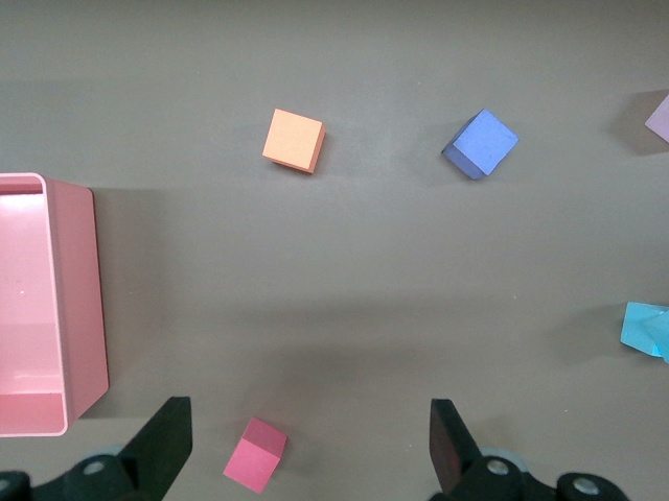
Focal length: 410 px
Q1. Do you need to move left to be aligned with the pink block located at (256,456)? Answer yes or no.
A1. yes

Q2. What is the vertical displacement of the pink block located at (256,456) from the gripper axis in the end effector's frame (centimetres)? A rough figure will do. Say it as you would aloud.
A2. twenty-four centimetres down

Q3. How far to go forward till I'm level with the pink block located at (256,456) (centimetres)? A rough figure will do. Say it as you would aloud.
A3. thirty-five centimetres

